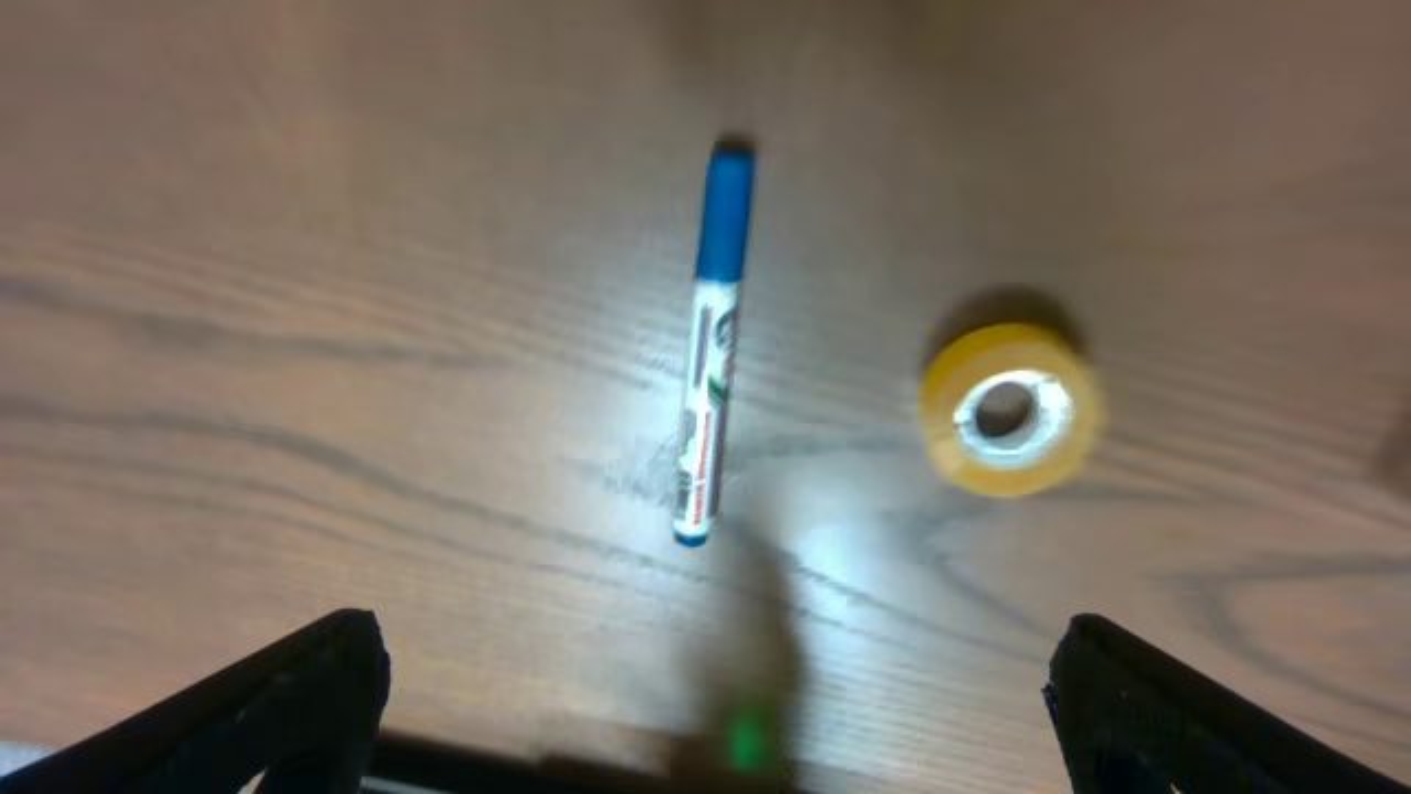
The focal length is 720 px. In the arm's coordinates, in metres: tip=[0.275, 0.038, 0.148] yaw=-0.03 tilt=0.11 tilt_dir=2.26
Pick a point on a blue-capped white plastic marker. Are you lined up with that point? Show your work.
Blue-capped white plastic marker: pixel (733, 162)
Where the gripper would land: (742, 323)
Offset right in the image ≈ -0.005 m
Offset up in the image ≈ 0.053 m
Image right, in the arm's axes = (cos(yaw), sin(yaw)) = (cos(-0.03), sin(-0.03)) = (1.000, -0.030)
Image up, in the arm's axes = (-sin(yaw), cos(yaw)) = (0.030, 1.000)
Move = offset right × image right + offset up × image up = -0.005 × (1.000, -0.030) + 0.053 × (0.030, 1.000) = (-0.003, 0.053) m
Target = tip + move = (0.275, 0.038) + (-0.003, 0.053) = (0.272, 0.091) m
Length of the move = √((-0.003)² + 0.053²) = 0.053 m
Lined up (within 0.02 m)? 0.053 ≥ 0.02, so no
